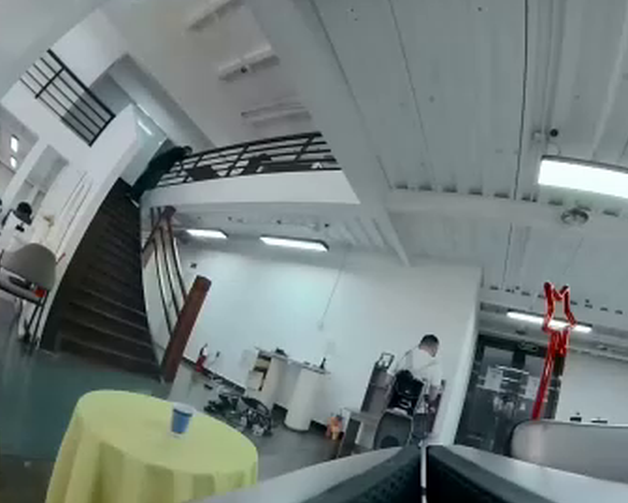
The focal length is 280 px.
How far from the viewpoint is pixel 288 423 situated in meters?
2.786

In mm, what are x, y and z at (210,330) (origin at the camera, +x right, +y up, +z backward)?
(-1788, -1247, -4834)

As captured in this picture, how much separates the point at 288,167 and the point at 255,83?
4.194m

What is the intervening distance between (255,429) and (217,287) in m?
3.288

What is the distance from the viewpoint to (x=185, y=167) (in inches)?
236.37

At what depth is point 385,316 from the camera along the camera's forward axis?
332.9cm

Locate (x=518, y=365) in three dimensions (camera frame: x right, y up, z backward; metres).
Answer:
(3.617, -2.022, -3.886)

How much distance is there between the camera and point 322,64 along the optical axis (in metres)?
1.749

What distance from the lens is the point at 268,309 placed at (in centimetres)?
438.0

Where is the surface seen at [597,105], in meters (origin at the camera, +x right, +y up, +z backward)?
(1.473, 0.962, -1.036)

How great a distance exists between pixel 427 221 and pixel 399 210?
461 mm

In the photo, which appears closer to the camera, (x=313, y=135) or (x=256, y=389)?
(x=256, y=389)

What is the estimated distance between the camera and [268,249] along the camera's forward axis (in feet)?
16.504

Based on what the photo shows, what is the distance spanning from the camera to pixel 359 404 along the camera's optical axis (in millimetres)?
2932

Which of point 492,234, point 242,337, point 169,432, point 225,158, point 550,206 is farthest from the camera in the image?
point 225,158

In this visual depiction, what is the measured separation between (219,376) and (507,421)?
4946 mm

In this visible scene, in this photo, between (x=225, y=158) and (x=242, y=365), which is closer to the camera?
(x=242, y=365)

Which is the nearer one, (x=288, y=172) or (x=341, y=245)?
(x=288, y=172)

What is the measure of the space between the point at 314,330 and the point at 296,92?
18.043 feet

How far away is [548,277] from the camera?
251.4cm

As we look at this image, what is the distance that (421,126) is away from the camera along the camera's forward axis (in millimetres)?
1912

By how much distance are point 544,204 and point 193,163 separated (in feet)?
19.690

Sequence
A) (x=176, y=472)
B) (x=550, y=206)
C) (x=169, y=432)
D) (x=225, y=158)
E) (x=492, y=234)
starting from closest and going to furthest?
(x=176, y=472) → (x=169, y=432) → (x=550, y=206) → (x=492, y=234) → (x=225, y=158)
